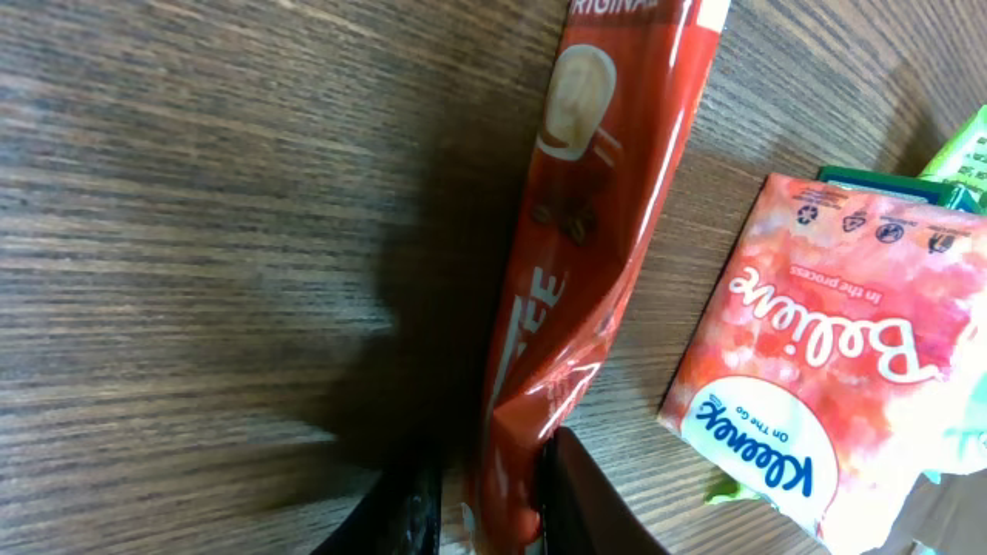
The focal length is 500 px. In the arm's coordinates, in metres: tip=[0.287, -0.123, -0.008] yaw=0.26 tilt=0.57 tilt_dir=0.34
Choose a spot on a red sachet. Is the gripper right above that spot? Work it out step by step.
Red sachet: pixel (586, 232)
Spot straight below the gripper: (489, 455)
Offset right in the image ≈ 0.010 m
Offset up in the image ≈ 0.046 m
Image right, in the arm's axes = (cos(yaw), sin(yaw)) = (cos(0.26), sin(0.26)) = (0.966, 0.257)
Image up, in the arm's axes = (-sin(yaw), cos(yaw)) = (-0.257, 0.966)
Move = offset right × image right + offset up × image up = 0.010 × (0.966, 0.257) + 0.046 × (-0.257, 0.966) = (-0.002, 0.047) m
New position = tip + move = (0.287, -0.123) + (-0.002, 0.047) = (0.285, -0.076) m
Distance to move = √((-0.002)² + 0.047²) = 0.047 m
Lined up (within 0.02 m)? 0.047 ≥ 0.02, so no
